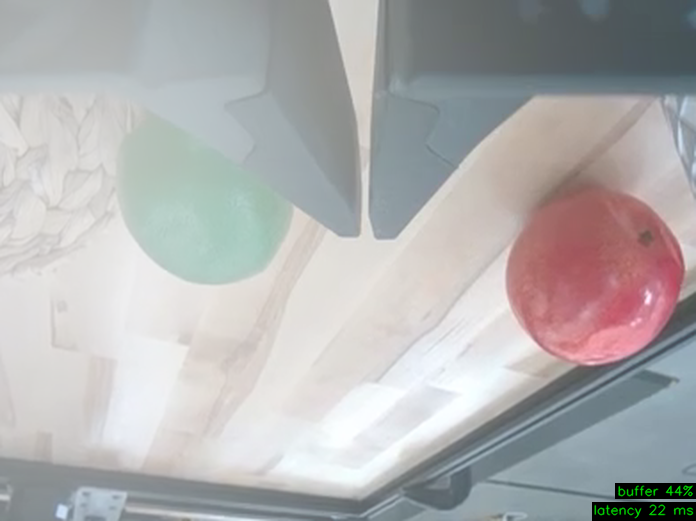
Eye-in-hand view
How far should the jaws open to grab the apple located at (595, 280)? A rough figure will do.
8 centimetres
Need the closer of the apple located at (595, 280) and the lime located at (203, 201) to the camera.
the lime
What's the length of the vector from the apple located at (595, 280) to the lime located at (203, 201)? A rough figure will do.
16 centimetres
